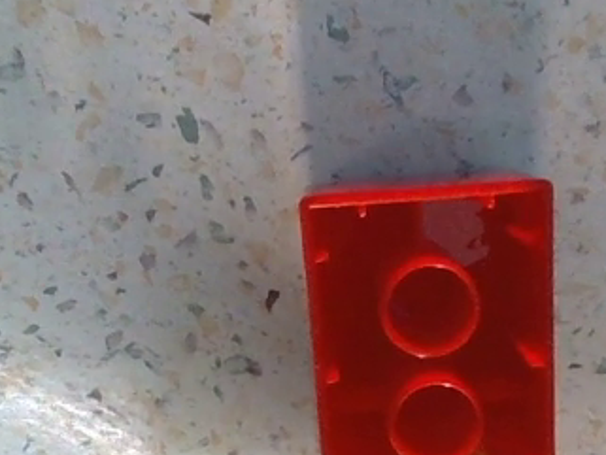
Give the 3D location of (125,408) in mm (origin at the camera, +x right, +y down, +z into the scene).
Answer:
(-29, 30, 120)

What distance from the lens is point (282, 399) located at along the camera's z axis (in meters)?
0.12

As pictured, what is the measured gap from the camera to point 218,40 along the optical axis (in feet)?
0.37

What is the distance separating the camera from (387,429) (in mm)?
97

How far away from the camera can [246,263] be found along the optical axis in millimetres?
117

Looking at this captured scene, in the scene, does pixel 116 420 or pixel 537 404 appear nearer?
pixel 537 404

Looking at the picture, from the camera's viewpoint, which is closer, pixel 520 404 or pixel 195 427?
pixel 520 404

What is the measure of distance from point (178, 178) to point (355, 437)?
0.05 metres

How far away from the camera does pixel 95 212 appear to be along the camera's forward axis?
0.381ft

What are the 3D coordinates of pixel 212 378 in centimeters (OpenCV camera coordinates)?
(-1.5, 2.4, 11.9)

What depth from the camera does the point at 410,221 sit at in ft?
0.31

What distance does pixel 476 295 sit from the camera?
0.09 meters

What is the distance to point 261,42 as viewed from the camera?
0.368ft

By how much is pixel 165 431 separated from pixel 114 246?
0.103 feet

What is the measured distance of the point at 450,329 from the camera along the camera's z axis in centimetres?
9.6

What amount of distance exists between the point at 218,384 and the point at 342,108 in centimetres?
4.8

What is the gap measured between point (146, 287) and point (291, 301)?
0.90 inches

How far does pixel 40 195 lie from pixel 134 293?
2.1 centimetres

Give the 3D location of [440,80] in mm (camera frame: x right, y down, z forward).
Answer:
(21, -22, 112)

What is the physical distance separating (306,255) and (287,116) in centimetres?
2.8
